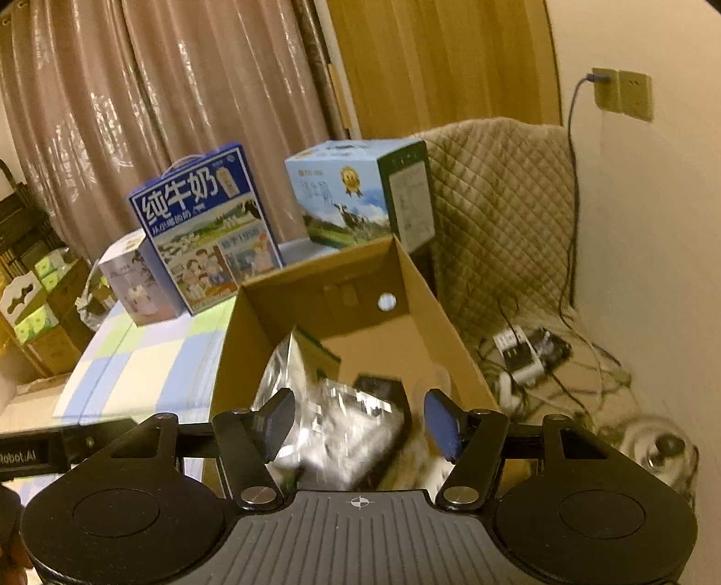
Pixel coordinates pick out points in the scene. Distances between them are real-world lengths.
[request] The point at column 120, row 224 to the point at column 173, row 99, how far?
[reply] About 74.6 cm, straight-line.
[request] Please determine whether the point at column 294, row 221 is closer to the camera than the point at column 327, row 364. Return a boolean.
[reply] False
[request] Where along the depth axis is the point at column 610, row 112, counting from the camera?
[reply] Estimated at 49.9 cm.
